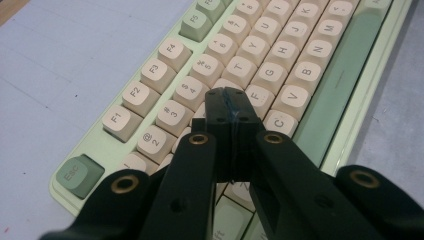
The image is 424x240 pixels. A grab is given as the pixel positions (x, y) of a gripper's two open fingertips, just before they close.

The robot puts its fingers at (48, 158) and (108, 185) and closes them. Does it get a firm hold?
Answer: No

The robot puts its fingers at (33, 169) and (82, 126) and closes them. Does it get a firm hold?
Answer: No

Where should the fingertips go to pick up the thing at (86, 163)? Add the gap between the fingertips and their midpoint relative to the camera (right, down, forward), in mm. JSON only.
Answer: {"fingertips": [[53, 203], [101, 143]], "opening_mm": 40, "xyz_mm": [-77, 30, 124]}

